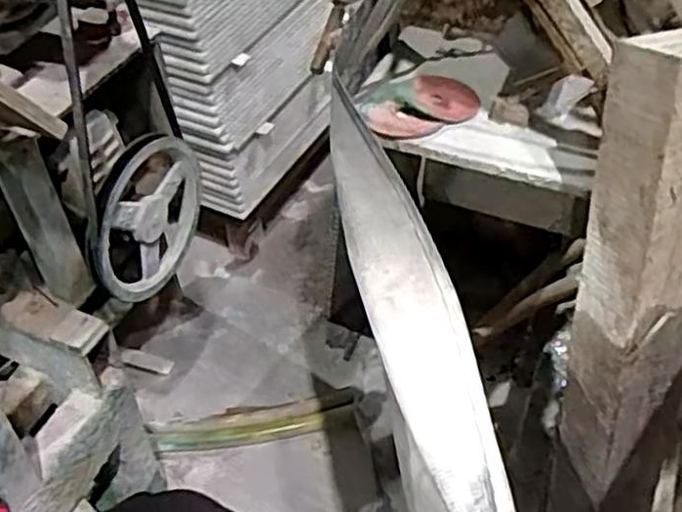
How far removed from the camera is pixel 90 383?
890mm

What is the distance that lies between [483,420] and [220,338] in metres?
0.931

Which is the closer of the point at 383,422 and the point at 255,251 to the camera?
the point at 383,422

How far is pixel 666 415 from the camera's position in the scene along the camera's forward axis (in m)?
0.736

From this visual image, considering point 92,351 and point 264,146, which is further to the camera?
point 264,146

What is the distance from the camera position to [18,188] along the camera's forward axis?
2.401 feet

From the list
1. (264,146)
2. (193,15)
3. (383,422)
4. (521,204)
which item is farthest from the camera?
(264,146)

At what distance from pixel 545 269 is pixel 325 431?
48.6 centimetres

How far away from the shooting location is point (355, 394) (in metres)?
1.338

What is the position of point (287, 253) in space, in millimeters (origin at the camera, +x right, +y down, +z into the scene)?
(-119, -5, 1625)

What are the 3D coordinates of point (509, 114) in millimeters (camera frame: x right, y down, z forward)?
(182, -153, 811)

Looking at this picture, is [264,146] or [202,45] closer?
[202,45]

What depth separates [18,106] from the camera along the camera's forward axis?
23.70 inches

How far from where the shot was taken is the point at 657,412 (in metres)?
0.736

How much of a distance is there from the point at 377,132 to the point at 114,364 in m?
0.441

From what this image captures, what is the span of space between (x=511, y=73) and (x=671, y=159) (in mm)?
286

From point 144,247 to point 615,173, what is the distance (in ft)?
1.769

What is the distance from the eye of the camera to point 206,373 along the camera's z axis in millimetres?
1394

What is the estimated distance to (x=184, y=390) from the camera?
1.363 metres

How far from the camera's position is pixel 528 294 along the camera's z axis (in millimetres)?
1317

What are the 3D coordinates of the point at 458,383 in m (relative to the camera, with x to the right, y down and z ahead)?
(0.098, 0.107, 0.629)

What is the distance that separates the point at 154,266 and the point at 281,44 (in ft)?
2.058

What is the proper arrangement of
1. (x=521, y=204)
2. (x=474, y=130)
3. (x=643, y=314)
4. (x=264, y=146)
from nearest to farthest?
(x=643, y=314) < (x=474, y=130) < (x=521, y=204) < (x=264, y=146)
